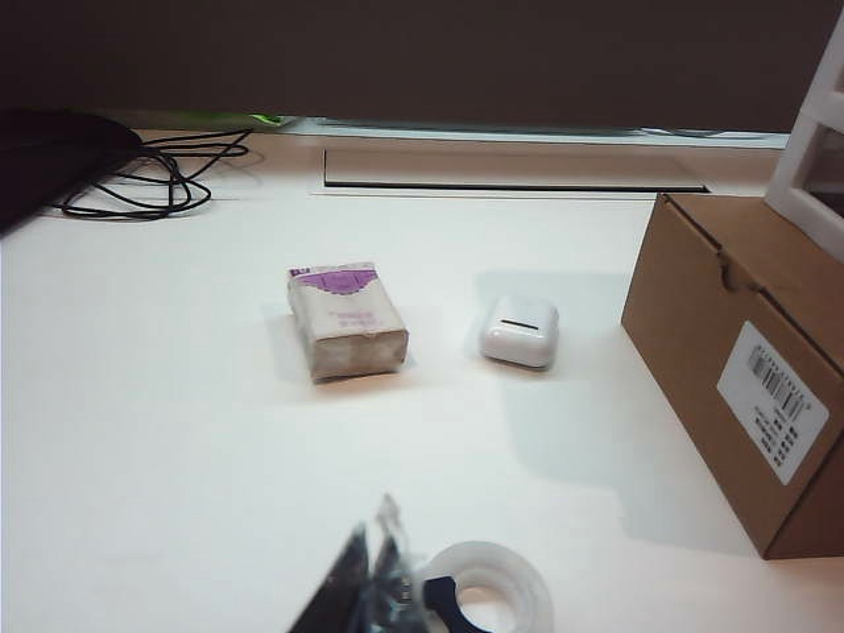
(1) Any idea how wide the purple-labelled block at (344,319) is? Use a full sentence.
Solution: The estimated width of the purple-labelled block at (344,319) is 5.6 centimeters.
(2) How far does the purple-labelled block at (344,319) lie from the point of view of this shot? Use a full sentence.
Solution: The purple-labelled block at (344,319) is at a depth of 31.7 centimeters.
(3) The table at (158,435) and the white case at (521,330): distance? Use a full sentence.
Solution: The direct distance between the table at (158,435) and the white case at (521,330) works out to 19.2 centimeters.
